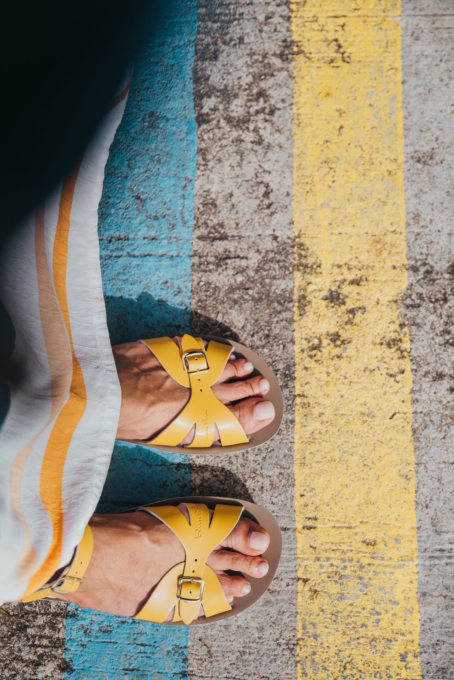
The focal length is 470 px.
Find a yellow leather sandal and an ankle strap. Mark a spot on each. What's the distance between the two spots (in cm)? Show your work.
Yellow leather sandal: at (193, 570), depth ≈ 38.6 cm
Ankle strap: at (68, 572), depth ≈ 32.9 cm
Gap across the image ≈ 8.7 cm
Depth gap = 38.6 − 32.9 = 5.7 cm
Total distance = √(gap across the image² + depth gap²) = √(8.7² + 5.7²) = 10.4 cm
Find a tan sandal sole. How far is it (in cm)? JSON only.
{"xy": [269, 396], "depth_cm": 41.6}
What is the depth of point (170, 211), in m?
0.44
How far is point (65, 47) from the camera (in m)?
0.43
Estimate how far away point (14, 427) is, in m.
0.26
